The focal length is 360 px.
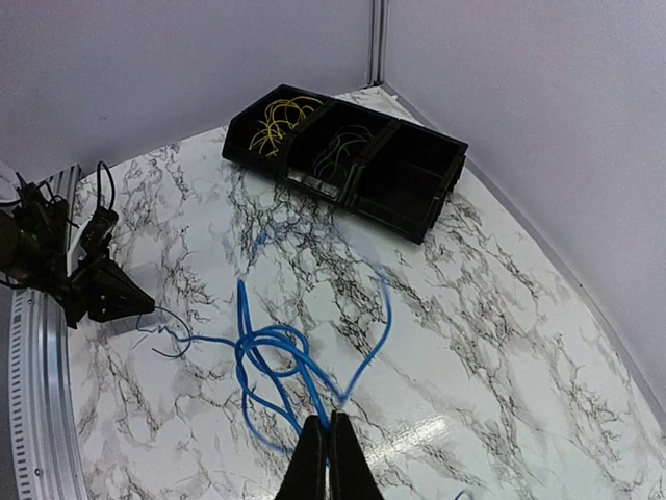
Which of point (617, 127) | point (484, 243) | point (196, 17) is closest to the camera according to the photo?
point (617, 127)

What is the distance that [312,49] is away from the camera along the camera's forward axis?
2.340ft

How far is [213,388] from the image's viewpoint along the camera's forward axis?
38.1 centimetres

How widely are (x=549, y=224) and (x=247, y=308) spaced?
466 millimetres

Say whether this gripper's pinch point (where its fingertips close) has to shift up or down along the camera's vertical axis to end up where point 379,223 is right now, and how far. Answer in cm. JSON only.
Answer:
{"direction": "up", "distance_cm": 8.4}

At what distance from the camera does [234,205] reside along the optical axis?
21.72 inches

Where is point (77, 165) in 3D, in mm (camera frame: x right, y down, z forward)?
(-553, -184, 659)

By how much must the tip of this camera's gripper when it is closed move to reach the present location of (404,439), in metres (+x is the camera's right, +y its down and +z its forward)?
(0.084, 0.154, 0.249)

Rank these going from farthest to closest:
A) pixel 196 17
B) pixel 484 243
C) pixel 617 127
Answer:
pixel 196 17
pixel 484 243
pixel 617 127

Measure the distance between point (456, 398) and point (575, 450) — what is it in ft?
0.578

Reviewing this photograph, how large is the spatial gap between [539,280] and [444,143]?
0.252 metres

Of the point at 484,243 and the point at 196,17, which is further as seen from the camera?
the point at 196,17

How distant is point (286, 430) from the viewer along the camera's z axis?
1.156ft

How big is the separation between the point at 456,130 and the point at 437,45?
169 mm

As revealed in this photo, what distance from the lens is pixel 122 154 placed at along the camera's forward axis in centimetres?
69.6

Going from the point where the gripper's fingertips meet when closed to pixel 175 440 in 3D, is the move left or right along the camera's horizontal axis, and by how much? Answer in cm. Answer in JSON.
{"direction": "left", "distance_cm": 16.9}

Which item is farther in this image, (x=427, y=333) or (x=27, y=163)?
(x=27, y=163)

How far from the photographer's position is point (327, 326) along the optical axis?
1.401 feet

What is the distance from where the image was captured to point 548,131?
42.9 cm

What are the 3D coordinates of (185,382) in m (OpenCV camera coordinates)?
(-0.165, 0.160, 0.385)

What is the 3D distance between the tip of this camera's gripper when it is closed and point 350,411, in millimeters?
300

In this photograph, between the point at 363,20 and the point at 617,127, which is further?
the point at 363,20

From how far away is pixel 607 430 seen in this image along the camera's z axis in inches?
12.34

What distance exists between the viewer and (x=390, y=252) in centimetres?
49.0

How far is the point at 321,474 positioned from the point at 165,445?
1.201ft

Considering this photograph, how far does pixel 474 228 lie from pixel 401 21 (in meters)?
0.471

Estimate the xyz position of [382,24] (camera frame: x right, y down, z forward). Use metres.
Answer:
(0.131, -0.505, 0.702)
